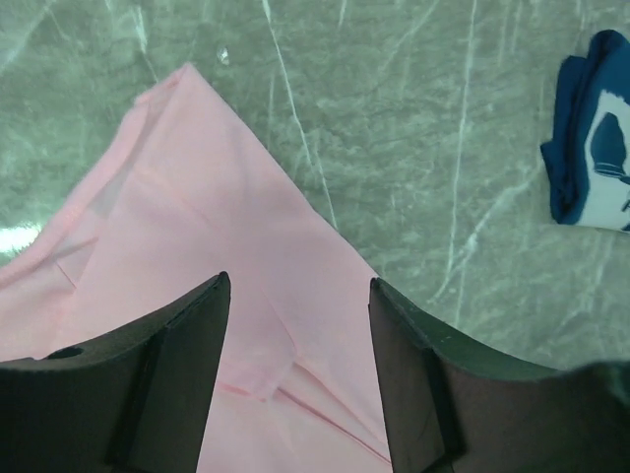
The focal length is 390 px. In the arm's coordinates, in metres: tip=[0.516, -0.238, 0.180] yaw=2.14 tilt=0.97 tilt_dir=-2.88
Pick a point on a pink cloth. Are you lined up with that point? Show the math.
Pink cloth: pixel (217, 197)
Spot straight below the gripper: (221, 264)
Gap right in the picture ≈ -0.005 m
Gap up in the picture ≈ 0.051 m
Picture right, in the arm's axes = (cos(yaw), sin(yaw)) = (cos(2.14), sin(2.14)) = (-0.539, 0.842)
Picture up, in the arm's axes = (-sin(yaw), cos(yaw)) = (-0.842, -0.539)
Move = gap right × picture right + gap up × picture up = -0.005 × (-0.539, 0.842) + 0.051 × (-0.842, -0.539) = (-0.040, -0.032) m
New position = tip + move = (0.516, -0.238) + (-0.040, -0.032) = (0.476, -0.270) m
Length of the move = √((-0.040)² + (-0.032)²) = 0.051 m
Lined up (within 0.02 m)? 0.051 ≥ 0.02, so no
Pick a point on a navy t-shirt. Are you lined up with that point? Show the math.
Navy t-shirt: pixel (591, 138)
Spot straight below the gripper: (221, 264)
Gap right in the picture ≈ 0.401 m
Gap up in the picture ≈ 0.140 m
Picture right, in the arm's axes = (cos(yaw), sin(yaw)) = (cos(2.14), sin(2.14)) = (-0.539, 0.842)
Picture up, in the arm's axes = (-sin(yaw), cos(yaw)) = (-0.842, -0.539)
Move = gap right × picture right + gap up × picture up = 0.401 × (-0.539, 0.842) + 0.140 × (-0.842, -0.539) = (-0.334, 0.262) m
New position = tip + move = (0.516, -0.238) + (-0.334, 0.262) = (0.182, 0.024) m
Length of the move = √((-0.334)² + 0.262²) = 0.424 m
Lined up (within 0.02 m)? 0.424 ≥ 0.02, so no
